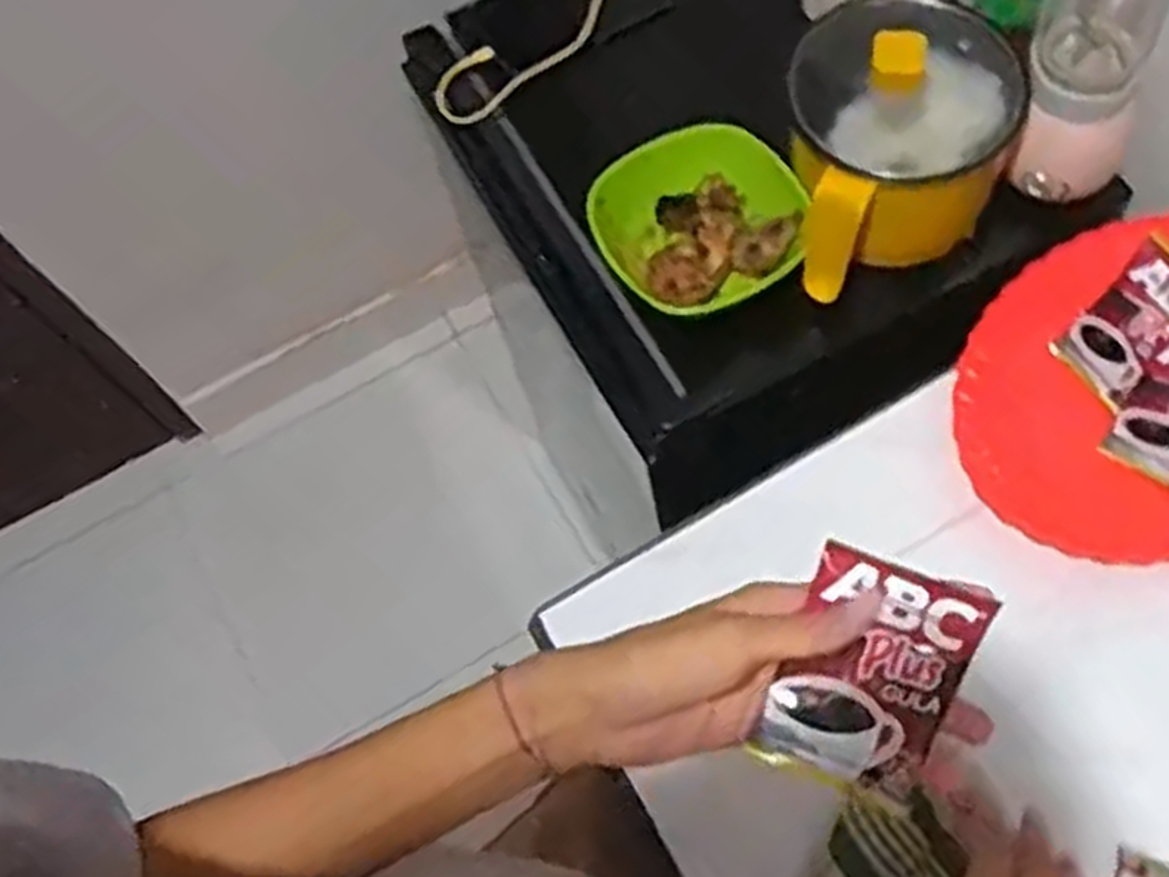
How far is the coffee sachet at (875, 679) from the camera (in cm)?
46.7
